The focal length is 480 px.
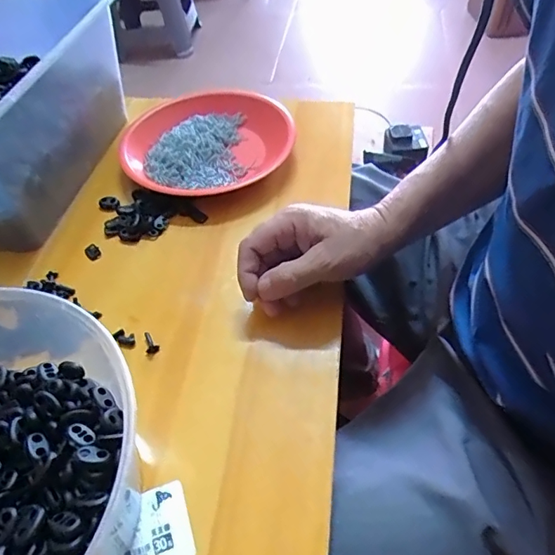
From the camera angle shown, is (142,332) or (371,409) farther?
(371,409)

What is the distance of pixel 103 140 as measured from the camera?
1.929 feet

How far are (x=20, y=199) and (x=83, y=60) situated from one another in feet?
0.54

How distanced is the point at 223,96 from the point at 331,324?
0.35 meters

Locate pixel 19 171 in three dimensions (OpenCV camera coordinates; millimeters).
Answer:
(-238, -98, 444)

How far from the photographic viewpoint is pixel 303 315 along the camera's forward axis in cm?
40.3

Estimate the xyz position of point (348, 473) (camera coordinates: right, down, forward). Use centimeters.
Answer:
(5.4, 15.0, 36.6)

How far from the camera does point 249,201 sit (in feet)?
1.61

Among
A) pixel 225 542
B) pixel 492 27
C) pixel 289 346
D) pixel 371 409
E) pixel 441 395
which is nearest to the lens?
pixel 225 542

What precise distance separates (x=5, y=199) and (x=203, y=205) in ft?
0.60

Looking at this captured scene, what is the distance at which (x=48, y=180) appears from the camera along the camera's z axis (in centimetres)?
48.9

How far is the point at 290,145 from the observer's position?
20.76 inches

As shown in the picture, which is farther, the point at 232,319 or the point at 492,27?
the point at 492,27

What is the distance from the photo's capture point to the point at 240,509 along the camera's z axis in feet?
1.05

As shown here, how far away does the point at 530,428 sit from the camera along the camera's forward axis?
1.182 feet

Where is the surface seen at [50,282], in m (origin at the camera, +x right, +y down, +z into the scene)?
(-0.205, 0.005, 0.435)

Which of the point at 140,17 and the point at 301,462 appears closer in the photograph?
the point at 301,462

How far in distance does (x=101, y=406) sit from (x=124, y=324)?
0.10 metres

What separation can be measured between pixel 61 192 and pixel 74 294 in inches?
5.47

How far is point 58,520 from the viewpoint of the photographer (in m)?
0.28

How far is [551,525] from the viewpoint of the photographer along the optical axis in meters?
0.33

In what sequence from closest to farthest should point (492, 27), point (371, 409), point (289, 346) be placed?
point (289, 346)
point (371, 409)
point (492, 27)

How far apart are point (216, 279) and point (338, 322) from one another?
0.426 ft
